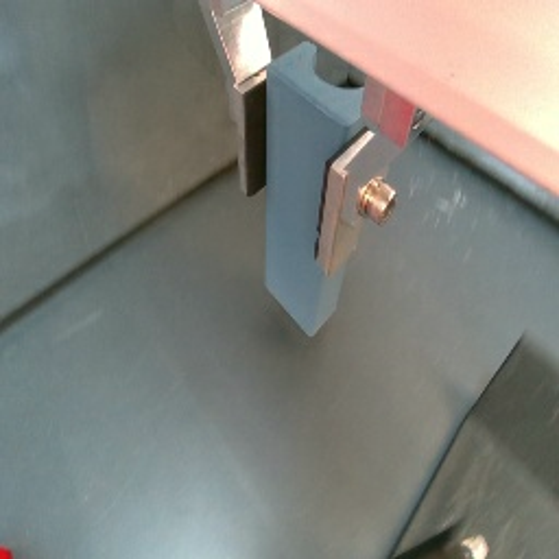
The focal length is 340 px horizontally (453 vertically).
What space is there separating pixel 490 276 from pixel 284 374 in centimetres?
15.1

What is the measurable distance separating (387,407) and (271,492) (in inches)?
2.81

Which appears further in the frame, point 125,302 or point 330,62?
point 330,62

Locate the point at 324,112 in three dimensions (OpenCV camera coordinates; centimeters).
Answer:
(1.7, -4.3, 11.4)

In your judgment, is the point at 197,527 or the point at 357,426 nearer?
the point at 197,527

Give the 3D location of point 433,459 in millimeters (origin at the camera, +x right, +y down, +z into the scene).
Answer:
(82, 68, 174)

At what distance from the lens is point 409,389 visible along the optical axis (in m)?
0.191

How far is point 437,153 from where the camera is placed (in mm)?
289

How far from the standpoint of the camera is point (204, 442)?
6.94 inches

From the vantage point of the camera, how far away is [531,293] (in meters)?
0.223

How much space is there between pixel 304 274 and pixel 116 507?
0.123m

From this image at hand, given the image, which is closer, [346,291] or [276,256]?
[276,256]

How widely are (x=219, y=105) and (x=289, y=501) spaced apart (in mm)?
211

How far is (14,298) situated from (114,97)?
113mm

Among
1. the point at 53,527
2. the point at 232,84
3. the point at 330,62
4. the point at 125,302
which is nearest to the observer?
the point at 232,84

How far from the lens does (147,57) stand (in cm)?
23.3

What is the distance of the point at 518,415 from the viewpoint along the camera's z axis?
6.52 inches

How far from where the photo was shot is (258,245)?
23.9 centimetres

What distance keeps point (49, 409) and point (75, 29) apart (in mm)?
172

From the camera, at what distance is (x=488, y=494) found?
160mm

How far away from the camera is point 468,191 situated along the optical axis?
0.269 meters

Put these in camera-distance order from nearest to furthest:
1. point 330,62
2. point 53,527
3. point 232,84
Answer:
1. point 232,84
2. point 53,527
3. point 330,62

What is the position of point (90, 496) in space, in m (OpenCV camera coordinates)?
(-0.088, 0.078, 0.163)
